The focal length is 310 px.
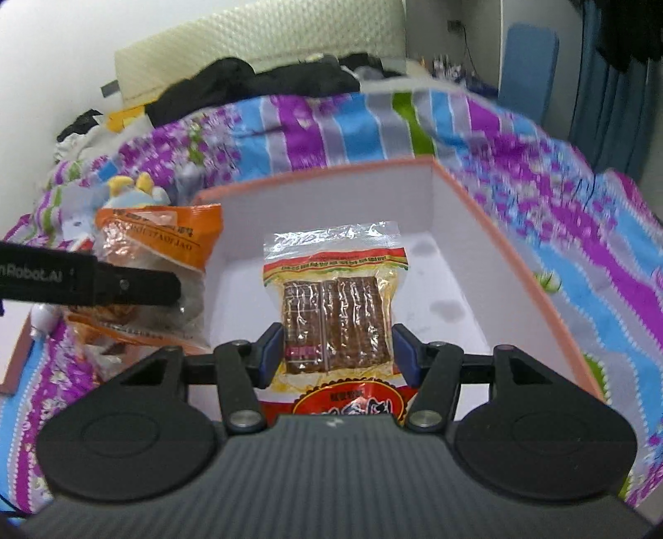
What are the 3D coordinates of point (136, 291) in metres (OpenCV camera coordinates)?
(-0.095, 0.016, 0.123)

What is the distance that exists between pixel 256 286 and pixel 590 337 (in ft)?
1.372

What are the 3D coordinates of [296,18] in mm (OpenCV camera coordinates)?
(-233, -1367, 1364)

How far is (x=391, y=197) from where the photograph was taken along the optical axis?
393mm

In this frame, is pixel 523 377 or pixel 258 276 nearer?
pixel 523 377

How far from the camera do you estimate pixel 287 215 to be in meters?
0.395

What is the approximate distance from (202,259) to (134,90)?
2025 millimetres

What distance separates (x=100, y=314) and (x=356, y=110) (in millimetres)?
621

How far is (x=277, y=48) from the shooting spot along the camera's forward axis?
1.464 m

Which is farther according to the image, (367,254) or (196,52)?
(196,52)

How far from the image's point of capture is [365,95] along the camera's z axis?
61.6 cm

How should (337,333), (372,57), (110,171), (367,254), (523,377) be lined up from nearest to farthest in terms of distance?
1. (523,377)
2. (337,333)
3. (367,254)
4. (110,171)
5. (372,57)

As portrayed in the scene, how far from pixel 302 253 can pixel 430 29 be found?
2.032 metres

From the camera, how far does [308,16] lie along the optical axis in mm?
1365

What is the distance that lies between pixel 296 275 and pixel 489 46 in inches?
74.78

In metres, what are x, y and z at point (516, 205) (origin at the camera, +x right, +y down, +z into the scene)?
(0.298, -0.086, 0.444)

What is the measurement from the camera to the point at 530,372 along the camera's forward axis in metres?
0.070

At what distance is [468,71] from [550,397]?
81.18 inches

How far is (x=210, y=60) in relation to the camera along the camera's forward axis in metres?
1.435

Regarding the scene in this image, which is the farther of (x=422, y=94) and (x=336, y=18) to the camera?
(x=336, y=18)

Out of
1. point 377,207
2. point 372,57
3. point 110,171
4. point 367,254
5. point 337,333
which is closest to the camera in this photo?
point 337,333

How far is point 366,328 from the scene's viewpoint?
145mm

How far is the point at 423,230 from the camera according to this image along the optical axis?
42.8cm
